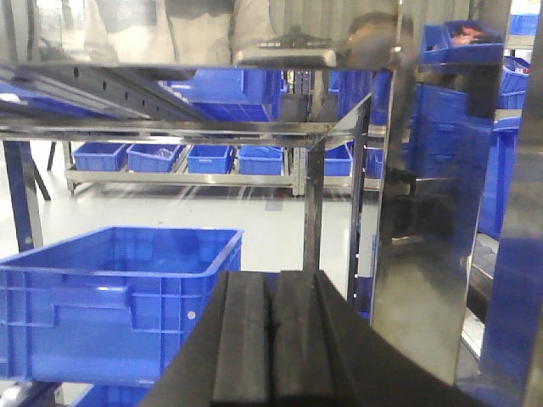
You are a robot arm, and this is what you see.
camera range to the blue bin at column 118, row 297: 0.568 meters.
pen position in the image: No pen in this image.
